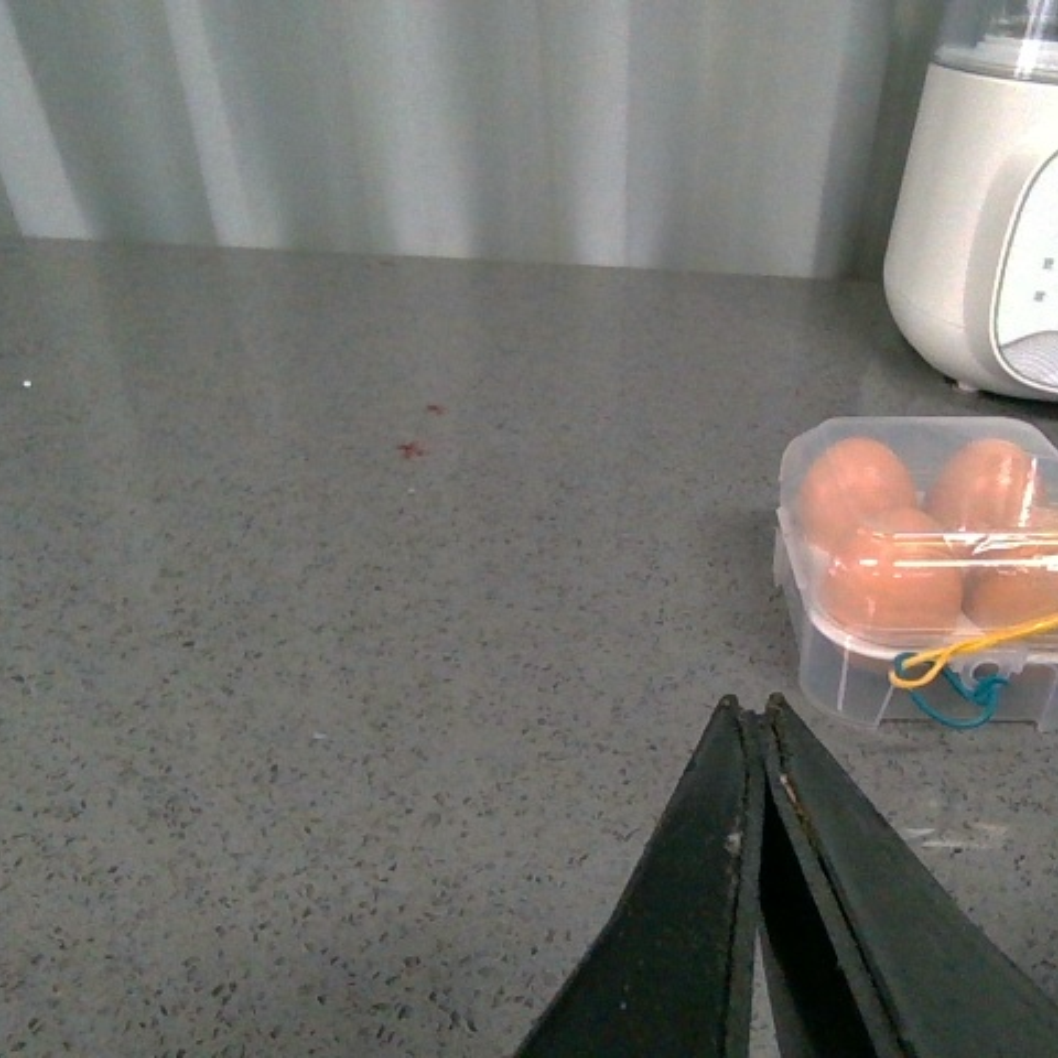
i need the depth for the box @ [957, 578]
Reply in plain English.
25.0 cm, roughly.
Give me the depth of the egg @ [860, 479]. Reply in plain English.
About 28.8 cm from the camera.
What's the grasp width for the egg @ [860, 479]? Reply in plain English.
I'd put it at 3.8 cm.
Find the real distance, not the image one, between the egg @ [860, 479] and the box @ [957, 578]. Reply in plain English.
5.2 cm or so.
